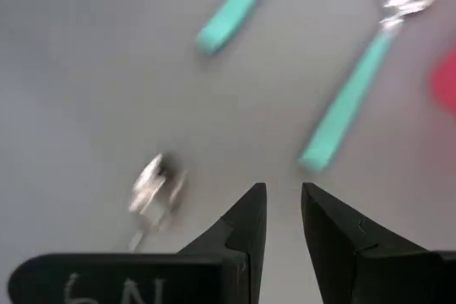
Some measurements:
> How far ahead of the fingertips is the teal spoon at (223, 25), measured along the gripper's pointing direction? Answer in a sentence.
Depth-wise, along the approach, the teal spoon at (223, 25) lies in front of the fingers by 13.3 centimeters.
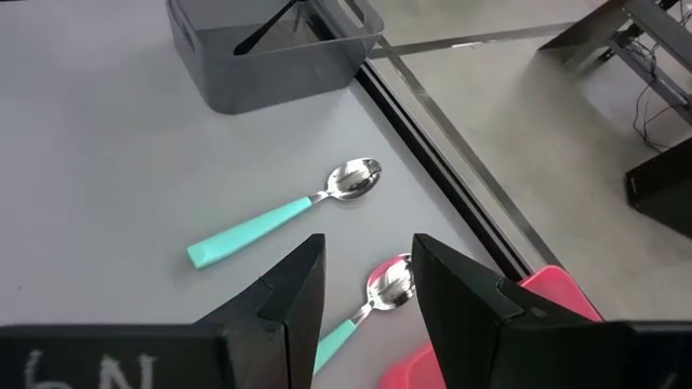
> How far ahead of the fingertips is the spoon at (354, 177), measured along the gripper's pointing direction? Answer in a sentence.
Depth-wise, along the approach, the spoon at (354, 177) lies in front of the fingers by 22.7 centimeters.
